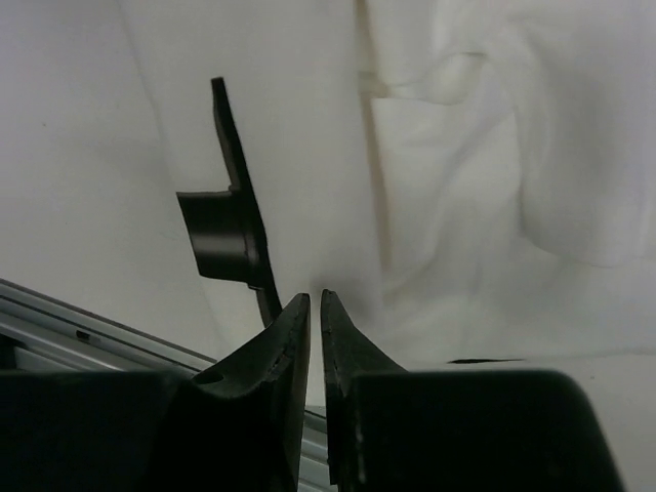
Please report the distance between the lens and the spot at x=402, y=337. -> 0.200 metres
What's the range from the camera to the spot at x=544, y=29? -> 0.130 metres
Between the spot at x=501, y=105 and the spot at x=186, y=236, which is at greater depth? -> the spot at x=186, y=236
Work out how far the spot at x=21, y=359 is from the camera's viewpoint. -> 0.292 metres
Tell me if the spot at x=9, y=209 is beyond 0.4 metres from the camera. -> nope
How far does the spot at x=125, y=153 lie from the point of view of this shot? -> 0.194 metres
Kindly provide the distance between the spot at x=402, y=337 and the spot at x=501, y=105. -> 0.114 metres
